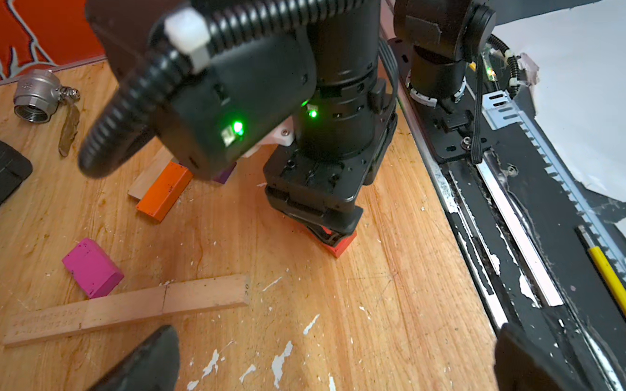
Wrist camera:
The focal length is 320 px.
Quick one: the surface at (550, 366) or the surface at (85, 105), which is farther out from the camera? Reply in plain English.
The surface at (85, 105) lies farther out.
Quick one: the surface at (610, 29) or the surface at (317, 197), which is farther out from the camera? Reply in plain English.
The surface at (610, 29) lies farther out.
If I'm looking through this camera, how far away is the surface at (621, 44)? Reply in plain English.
The depth is 14.3 in.
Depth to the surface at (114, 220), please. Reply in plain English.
Close to 15.0 in.
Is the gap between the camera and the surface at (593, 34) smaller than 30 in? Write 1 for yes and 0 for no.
1
